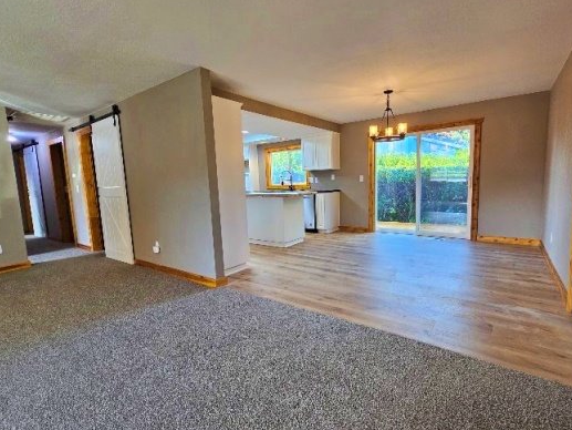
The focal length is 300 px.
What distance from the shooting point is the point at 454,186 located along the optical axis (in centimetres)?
545

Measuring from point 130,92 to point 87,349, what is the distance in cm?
321

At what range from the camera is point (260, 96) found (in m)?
4.44

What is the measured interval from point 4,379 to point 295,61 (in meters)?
3.41

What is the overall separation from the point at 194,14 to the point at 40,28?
1196 millimetres

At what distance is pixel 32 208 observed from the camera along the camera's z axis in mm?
7740

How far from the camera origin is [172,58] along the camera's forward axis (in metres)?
2.95

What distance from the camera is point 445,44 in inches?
109

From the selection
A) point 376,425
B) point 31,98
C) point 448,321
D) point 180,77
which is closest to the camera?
point 376,425

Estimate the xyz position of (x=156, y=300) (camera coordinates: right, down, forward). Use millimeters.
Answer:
(-1320, 882, 3049)

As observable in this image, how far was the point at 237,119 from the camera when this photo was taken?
3801 mm

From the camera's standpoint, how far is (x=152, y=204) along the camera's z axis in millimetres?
4106

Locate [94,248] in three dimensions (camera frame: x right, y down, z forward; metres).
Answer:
(-3.62, 0.65, 5.70)

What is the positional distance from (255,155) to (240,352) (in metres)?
6.91

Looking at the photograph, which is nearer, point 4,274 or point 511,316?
point 511,316

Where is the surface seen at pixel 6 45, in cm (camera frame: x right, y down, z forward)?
(-236, -142, 258)

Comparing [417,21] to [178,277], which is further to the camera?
[178,277]

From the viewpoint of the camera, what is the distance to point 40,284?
12.4ft

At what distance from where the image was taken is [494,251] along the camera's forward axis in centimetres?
441

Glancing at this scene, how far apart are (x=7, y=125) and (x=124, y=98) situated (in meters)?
1.92

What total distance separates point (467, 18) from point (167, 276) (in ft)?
13.4

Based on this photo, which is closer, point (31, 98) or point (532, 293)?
point (532, 293)

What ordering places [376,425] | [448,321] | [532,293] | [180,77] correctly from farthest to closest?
[180,77], [532,293], [448,321], [376,425]
